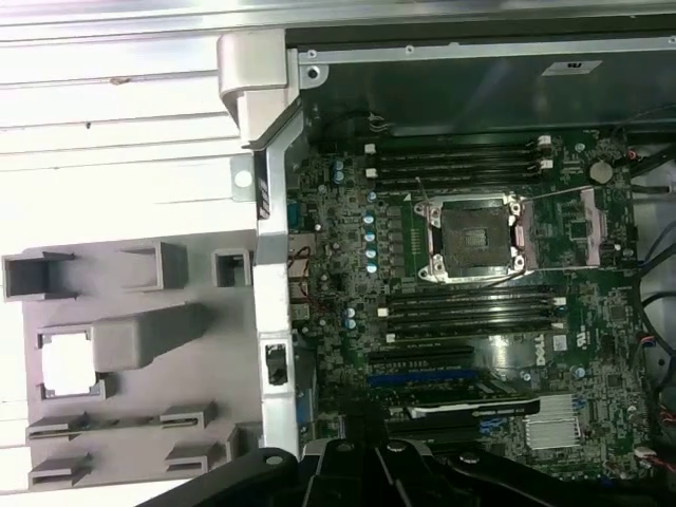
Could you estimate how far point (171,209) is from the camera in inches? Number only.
14.7
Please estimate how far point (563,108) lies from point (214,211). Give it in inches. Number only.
11.8
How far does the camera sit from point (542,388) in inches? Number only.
14.1
